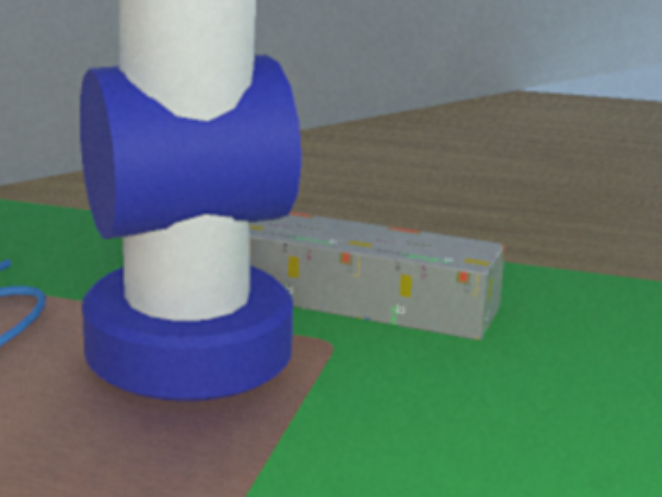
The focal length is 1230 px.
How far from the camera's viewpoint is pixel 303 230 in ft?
2.35

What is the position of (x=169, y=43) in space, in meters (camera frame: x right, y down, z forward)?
(-0.072, -0.092, 0.550)

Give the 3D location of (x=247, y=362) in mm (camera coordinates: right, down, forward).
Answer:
(-41, 56, 603)

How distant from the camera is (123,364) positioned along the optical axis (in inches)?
23.53

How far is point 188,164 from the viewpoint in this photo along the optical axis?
22.27 inches

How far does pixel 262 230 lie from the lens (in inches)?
28.09

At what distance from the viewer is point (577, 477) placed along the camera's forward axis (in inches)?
21.99

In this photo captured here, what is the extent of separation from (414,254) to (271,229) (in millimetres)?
86

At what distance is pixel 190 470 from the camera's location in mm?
545

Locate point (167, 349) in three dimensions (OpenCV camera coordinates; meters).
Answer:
(-0.078, 0.049, 0.587)

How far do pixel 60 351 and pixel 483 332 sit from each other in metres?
0.23

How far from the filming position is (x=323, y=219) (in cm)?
73.3

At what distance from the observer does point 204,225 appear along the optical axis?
23.22 inches

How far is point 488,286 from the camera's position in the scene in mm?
678

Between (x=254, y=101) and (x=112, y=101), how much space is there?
0.07 metres
